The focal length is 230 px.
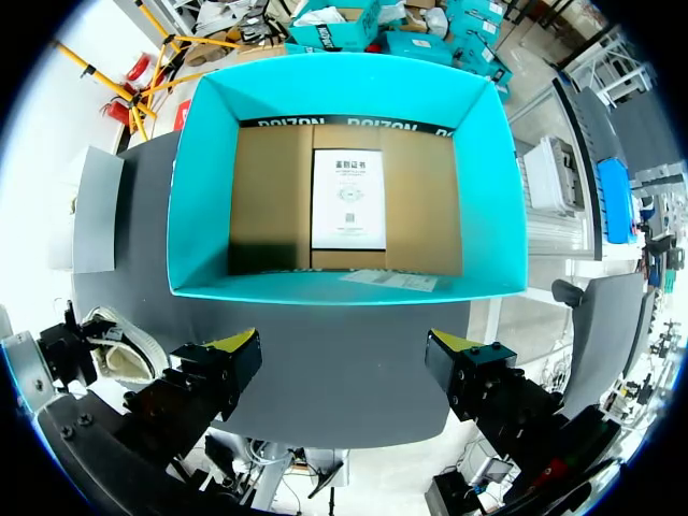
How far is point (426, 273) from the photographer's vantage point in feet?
1.136

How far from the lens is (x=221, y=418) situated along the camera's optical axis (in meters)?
0.061

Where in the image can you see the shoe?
(113, 359)

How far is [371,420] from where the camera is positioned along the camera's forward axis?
35.6 centimetres

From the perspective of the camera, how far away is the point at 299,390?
352mm

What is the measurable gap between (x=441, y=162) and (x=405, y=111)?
0.355 ft

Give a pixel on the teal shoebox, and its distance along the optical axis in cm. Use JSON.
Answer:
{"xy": [204, 215], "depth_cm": 26.2}

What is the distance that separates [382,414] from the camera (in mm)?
356

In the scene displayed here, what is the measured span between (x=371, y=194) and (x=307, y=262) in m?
0.146

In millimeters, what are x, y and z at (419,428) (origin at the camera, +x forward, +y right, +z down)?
(359, 158, 367)

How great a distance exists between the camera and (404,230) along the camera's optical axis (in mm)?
348

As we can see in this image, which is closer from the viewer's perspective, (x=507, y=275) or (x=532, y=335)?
(x=507, y=275)

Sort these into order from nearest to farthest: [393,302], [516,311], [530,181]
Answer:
[393,302], [516,311], [530,181]

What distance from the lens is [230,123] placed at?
296mm

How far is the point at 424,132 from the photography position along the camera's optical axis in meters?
0.342

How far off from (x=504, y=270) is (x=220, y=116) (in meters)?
0.458

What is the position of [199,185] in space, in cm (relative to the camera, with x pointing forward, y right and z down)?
(24.2, -19.0, -9.1)

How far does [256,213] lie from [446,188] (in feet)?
1.042

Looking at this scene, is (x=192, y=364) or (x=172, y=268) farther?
(x=172, y=268)
